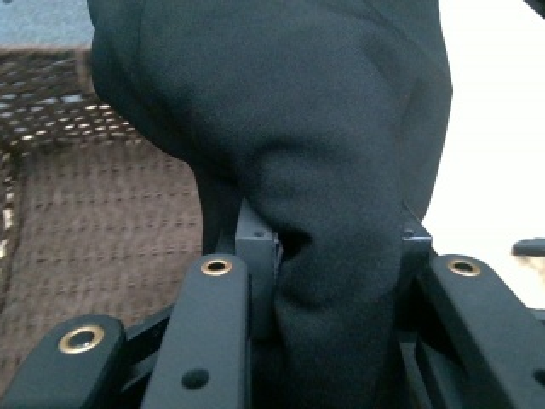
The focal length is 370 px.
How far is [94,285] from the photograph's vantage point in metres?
0.313

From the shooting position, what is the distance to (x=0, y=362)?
0.927 feet

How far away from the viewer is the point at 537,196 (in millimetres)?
397

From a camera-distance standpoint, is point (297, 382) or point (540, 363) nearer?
point (540, 363)

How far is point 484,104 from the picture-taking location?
43.6 cm

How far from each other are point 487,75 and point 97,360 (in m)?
0.530

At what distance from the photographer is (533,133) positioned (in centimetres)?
42.9

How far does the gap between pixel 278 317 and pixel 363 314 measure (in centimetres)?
1.8

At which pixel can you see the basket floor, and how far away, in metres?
(104, 230), 0.330 metres

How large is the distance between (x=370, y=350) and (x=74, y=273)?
30.5cm

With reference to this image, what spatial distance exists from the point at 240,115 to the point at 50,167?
0.330m

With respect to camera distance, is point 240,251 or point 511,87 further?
point 511,87

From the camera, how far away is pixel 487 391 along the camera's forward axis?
0.166 ft

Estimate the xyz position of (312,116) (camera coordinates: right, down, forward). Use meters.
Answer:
(0.008, -0.018, 0.077)

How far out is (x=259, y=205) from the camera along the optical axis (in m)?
0.084

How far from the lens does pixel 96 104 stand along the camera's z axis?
31.9 cm

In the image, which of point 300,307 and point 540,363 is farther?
point 300,307

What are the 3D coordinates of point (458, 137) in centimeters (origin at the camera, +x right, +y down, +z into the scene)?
(21.2, -7.6, 41.4)
